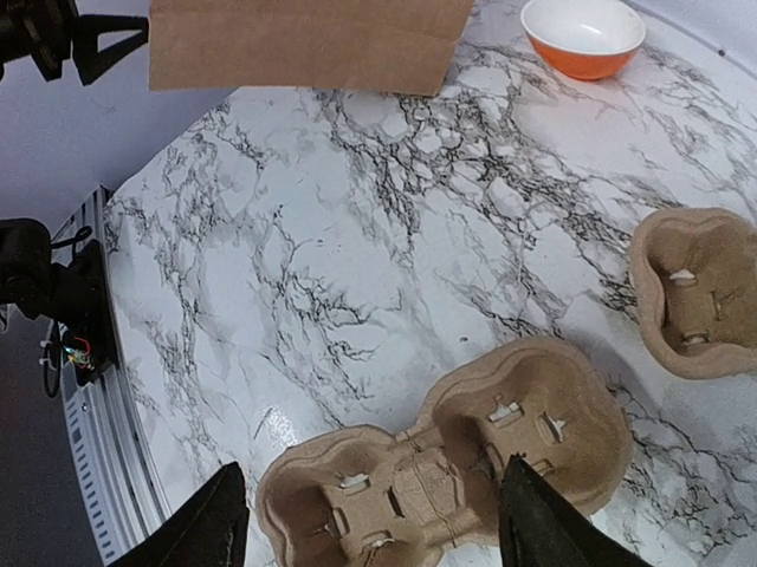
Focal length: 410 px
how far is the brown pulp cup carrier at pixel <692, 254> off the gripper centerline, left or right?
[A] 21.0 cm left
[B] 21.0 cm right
B

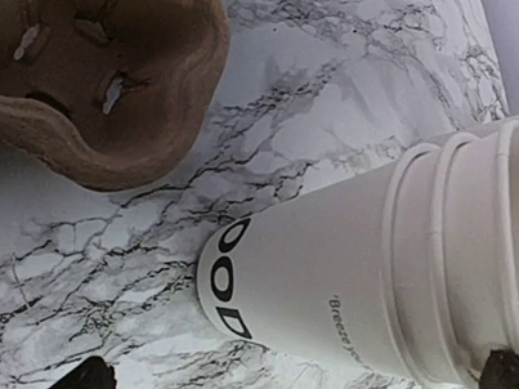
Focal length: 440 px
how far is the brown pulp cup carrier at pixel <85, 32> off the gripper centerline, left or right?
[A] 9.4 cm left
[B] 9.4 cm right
A

